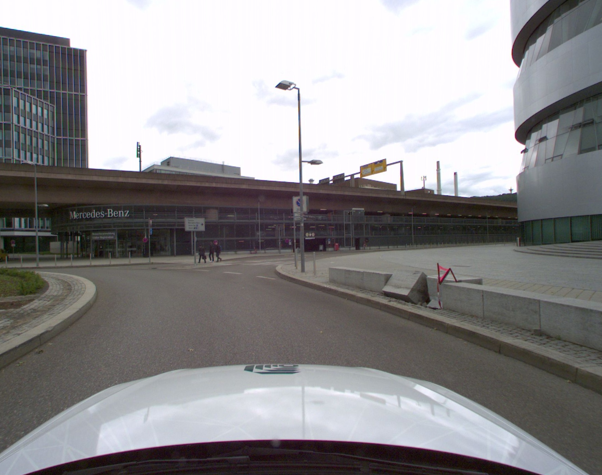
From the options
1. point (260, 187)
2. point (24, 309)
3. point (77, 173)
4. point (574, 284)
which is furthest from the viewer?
point (260, 187)

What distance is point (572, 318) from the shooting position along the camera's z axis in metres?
4.71

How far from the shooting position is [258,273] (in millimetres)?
16003

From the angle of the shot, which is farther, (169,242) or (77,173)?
(169,242)

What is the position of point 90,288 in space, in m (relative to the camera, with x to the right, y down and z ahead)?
(-6.47, 1.54, 9.55)

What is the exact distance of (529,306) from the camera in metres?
5.29

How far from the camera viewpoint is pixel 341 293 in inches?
376

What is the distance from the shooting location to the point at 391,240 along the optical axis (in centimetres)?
6822

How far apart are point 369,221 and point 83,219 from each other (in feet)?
192

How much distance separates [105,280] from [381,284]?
11.3m

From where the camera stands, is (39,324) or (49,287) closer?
(39,324)

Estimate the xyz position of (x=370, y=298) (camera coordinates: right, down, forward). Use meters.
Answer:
(1.64, 1.46, 8.29)

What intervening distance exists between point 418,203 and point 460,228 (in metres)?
11.3

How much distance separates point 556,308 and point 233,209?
179 ft

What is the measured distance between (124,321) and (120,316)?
0.47m

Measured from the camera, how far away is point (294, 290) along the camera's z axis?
10741 mm

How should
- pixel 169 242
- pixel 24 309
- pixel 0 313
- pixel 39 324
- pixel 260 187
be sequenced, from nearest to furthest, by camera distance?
1. pixel 39 324
2. pixel 0 313
3. pixel 24 309
4. pixel 169 242
5. pixel 260 187

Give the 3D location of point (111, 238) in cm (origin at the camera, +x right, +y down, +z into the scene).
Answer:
(-2605, 18, 4301)

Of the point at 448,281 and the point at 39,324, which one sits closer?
the point at 39,324

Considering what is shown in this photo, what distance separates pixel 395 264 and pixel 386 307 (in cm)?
1099

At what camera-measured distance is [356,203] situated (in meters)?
70.2

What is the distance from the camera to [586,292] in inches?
324

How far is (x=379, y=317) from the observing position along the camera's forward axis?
701 centimetres
